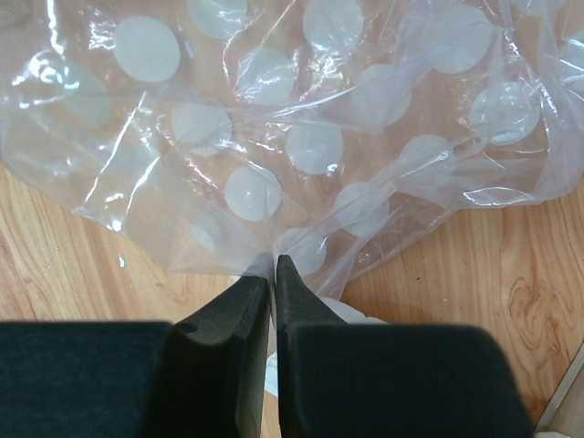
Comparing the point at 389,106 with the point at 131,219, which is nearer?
the point at 389,106

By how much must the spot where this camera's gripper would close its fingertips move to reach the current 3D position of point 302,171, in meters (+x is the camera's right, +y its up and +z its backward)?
(0.013, 0.044, -0.039)

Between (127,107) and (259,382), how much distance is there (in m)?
0.166

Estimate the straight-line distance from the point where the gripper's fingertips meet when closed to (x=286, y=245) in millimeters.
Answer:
47

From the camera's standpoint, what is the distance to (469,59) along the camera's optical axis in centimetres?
17.0

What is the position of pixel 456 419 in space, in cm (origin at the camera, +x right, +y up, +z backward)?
(1.4, -1.6, -2.9)

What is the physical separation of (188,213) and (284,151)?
6.3 centimetres

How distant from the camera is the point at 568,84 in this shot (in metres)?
0.169

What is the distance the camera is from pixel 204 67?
0.178m

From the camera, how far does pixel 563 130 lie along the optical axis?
173 millimetres

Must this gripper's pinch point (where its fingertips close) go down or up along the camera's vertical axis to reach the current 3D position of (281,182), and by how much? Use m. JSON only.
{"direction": "up", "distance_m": 0.038}

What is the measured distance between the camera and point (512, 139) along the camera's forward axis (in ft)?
0.579

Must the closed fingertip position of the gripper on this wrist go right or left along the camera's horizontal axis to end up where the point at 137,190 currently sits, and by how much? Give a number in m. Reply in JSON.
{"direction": "left", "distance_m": 0.078}

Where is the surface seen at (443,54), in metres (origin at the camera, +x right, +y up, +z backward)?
(0.075, 0.078, -0.170)

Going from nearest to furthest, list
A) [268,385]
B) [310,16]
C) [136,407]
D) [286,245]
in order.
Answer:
[136,407], [268,385], [310,16], [286,245]

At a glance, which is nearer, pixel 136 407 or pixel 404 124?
pixel 136 407

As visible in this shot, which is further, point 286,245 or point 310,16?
point 286,245

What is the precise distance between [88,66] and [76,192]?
69 millimetres

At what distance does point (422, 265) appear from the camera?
0.648 ft

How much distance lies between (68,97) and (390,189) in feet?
0.579

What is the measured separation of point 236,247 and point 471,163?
0.432ft

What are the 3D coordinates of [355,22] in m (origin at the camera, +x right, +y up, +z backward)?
(0.032, 0.094, -0.170)

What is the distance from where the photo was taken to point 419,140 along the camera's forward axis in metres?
0.181

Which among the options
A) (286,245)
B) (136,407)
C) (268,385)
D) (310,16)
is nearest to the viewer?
(136,407)

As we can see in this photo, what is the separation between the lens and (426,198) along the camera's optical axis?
0.186 m

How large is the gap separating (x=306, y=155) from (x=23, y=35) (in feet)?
0.511

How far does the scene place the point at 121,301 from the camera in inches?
8.54
